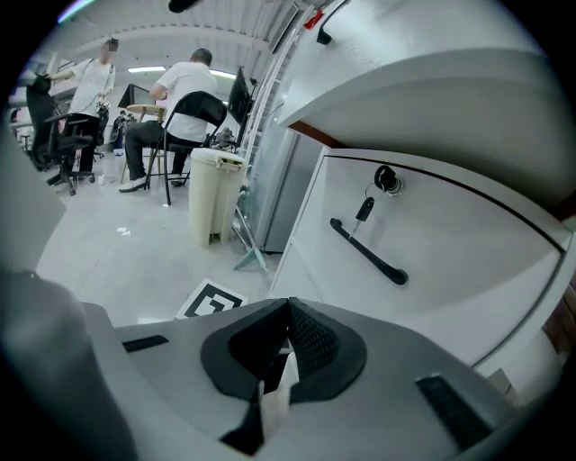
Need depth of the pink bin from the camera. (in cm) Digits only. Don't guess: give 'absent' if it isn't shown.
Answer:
absent
